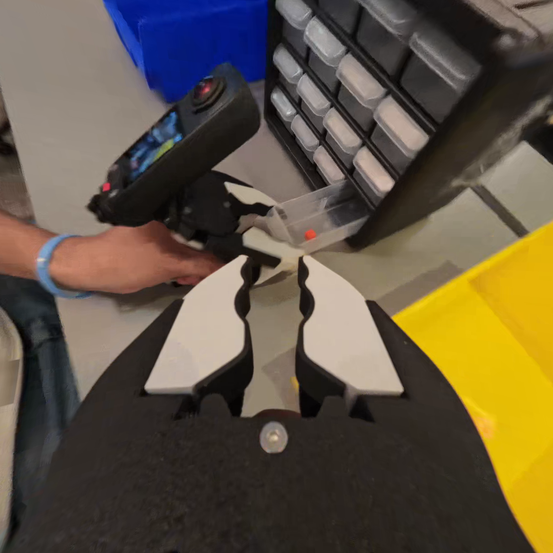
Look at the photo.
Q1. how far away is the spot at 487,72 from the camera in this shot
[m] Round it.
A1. Approximately 0.12 metres.

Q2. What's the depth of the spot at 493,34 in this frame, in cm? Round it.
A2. The spot at 493,34 sits about 12 centimetres away.

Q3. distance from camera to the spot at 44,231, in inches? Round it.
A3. The camera is 8 inches from the spot at 44,231.

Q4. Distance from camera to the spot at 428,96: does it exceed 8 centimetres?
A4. yes

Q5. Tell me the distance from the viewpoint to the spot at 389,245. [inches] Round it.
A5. Estimated at 13 inches.

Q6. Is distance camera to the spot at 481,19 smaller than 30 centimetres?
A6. yes

